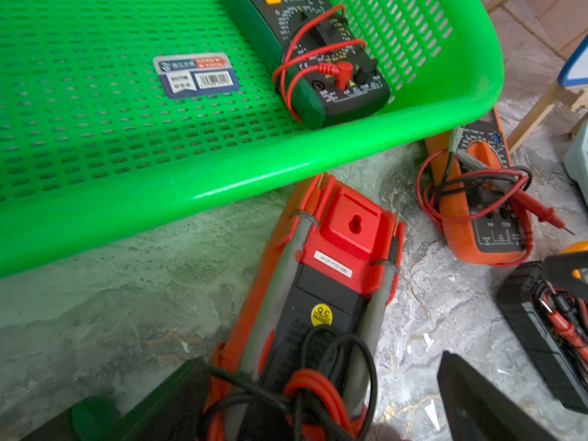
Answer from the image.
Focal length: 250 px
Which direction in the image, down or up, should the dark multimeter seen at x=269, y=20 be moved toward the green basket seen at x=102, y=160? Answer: Down
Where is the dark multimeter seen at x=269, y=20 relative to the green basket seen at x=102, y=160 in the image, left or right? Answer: Right
